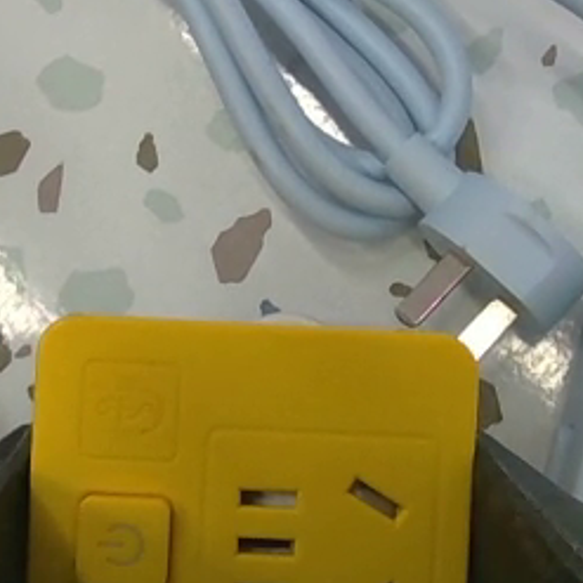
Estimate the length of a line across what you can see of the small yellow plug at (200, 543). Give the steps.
Real span: about 5.6 cm
Edge pixels: (32, 535), (466, 556)
Apparent span = sqrt((466 - 32)^2 + (556 - 535)^2) = 435 px
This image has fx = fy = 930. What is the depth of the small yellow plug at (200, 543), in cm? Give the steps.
Depth = focal length * real span / apparent span = 930 * 5.6 / 435 = 12.0 cm
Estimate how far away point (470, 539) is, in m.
0.123
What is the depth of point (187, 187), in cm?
23.8
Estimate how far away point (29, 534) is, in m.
0.124
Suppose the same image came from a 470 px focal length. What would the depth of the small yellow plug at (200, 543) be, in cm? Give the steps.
Depth = focal length * real span / apparent span = 470 * 5.6 / 435 = 6.1 cm
